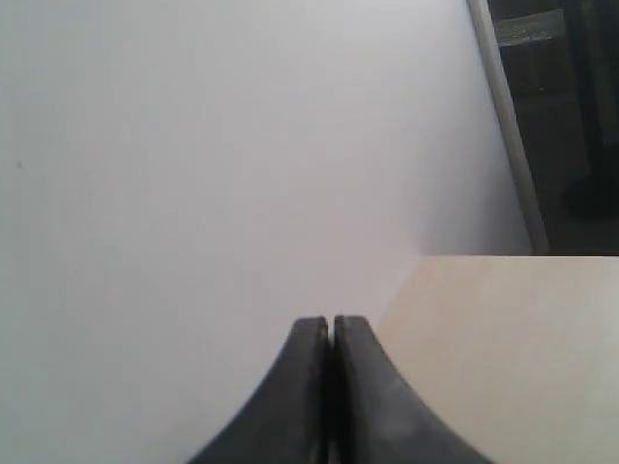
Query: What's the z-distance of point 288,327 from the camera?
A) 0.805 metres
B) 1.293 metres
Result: A
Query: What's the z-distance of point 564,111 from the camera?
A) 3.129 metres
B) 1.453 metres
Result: A
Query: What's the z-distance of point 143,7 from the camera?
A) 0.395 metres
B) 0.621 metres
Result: B
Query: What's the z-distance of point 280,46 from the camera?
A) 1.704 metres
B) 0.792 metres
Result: B
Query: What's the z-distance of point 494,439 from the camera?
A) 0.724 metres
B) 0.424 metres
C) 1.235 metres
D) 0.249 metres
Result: A
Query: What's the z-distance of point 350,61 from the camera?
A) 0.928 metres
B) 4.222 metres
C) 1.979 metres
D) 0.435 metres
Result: A
